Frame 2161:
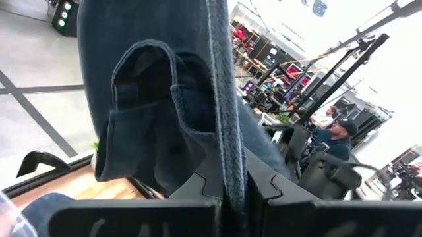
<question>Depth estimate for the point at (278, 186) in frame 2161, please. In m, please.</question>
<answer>About 0.07 m.</answer>
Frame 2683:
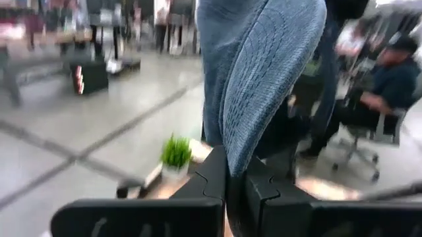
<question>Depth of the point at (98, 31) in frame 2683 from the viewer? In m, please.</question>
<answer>About 3.63 m.</answer>
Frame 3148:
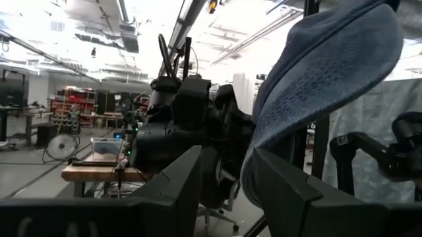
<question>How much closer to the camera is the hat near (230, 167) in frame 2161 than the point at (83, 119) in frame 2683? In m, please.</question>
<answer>2.69 m.</answer>
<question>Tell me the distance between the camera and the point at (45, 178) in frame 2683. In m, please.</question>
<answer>About 1.79 m.</answer>
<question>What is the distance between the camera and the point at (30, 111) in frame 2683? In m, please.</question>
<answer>About 2.73 m.</answer>
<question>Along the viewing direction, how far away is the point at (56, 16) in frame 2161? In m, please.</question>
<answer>About 2.86 m.</answer>
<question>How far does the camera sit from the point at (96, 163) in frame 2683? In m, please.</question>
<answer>About 2.04 m.</answer>
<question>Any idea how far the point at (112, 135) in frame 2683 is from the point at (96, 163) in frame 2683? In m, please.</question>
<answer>About 0.54 m.</answer>
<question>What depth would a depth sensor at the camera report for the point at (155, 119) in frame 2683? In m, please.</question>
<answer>About 3.01 m.</answer>
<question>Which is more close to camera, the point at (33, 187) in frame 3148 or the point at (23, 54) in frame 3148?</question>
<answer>The point at (33, 187) in frame 3148.</answer>
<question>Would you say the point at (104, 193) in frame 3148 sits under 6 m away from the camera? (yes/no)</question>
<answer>Yes.</answer>
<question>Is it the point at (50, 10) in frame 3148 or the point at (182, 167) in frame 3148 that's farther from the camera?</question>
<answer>The point at (50, 10) in frame 3148.</answer>
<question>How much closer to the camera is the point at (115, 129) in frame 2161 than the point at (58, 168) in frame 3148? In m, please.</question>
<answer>3.81 m.</answer>
